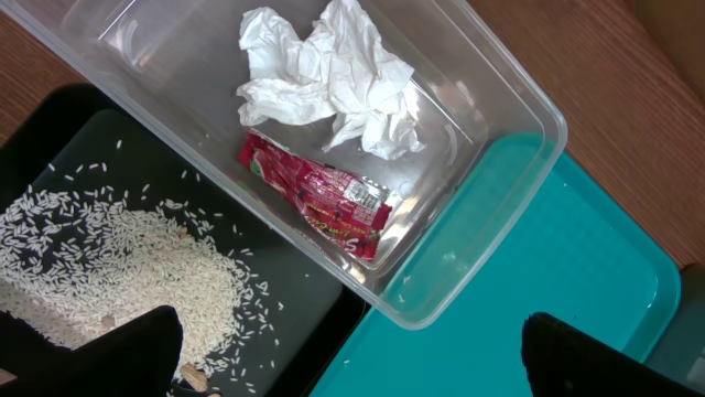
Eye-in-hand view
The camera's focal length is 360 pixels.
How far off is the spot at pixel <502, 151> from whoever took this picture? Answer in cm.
32.6 centimetres

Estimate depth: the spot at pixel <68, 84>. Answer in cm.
27.2 centimetres

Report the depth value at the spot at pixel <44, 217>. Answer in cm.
27.0 centimetres

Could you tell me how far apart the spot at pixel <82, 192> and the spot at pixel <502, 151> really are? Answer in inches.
13.9 inches

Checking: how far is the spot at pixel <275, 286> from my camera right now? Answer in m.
0.313 metres

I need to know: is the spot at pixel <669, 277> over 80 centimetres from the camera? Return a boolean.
false

